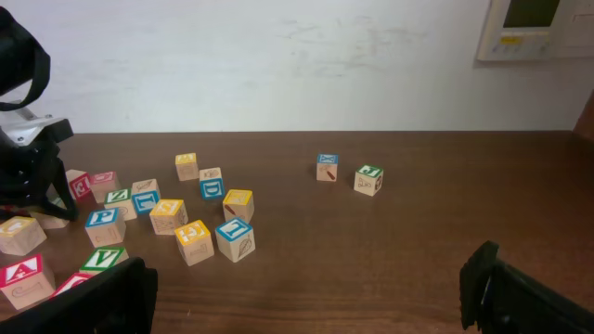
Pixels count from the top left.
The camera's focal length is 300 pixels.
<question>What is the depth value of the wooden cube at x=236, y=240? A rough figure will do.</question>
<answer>About 12 in</answer>
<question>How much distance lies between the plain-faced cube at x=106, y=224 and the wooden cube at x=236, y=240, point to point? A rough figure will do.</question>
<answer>About 6 in</answer>
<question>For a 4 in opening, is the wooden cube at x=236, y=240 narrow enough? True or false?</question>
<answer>True</answer>
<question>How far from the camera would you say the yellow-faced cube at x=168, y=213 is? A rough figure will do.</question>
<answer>About 14 in</answer>
